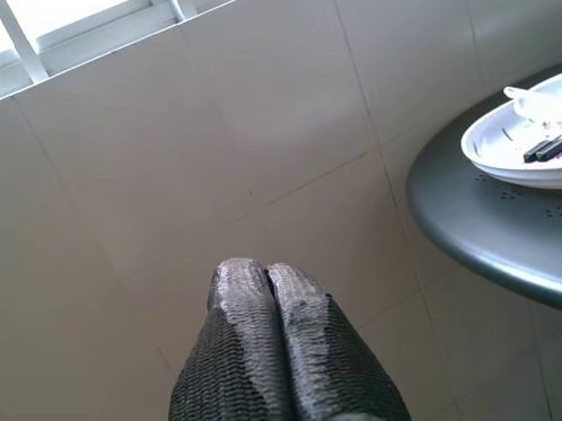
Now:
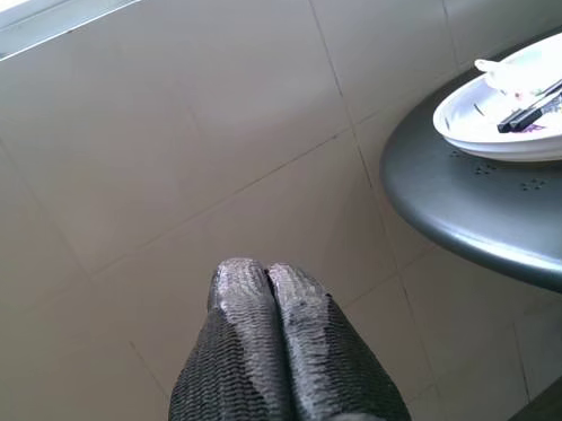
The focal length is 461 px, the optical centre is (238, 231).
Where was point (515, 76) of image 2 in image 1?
[543, 104]
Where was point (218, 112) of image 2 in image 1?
[250, 130]
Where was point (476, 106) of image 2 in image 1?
[505, 131]
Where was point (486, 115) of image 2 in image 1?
[515, 140]
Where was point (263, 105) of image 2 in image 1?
[293, 124]
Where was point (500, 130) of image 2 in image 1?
[526, 159]
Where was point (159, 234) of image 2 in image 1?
[189, 245]
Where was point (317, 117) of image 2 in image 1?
[345, 137]
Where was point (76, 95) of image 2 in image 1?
[117, 111]
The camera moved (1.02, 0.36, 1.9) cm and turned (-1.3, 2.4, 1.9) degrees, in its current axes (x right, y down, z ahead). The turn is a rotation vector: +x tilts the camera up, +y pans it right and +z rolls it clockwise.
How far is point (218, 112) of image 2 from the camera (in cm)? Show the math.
Same point in image 1: (250, 130)
Lens distortion: small
Corrected for the turn = (250, 130) rotated by (1.3, -2.4, -1.9) degrees = (227, 119)
Shift in x = 227 − 218 = 9 px, too small to triangulate
Depth ≈ 52.6 cm
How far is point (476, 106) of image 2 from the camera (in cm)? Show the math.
Same point in image 1: (505, 131)
Lens distortion: small
Corrected for the turn = (505, 131) rotated by (1.3, -2.4, -1.9) degrees = (478, 114)
Shift in y = 114 − 106 = 8 px, too small to triangulate
Depth ≈ 43.3 cm
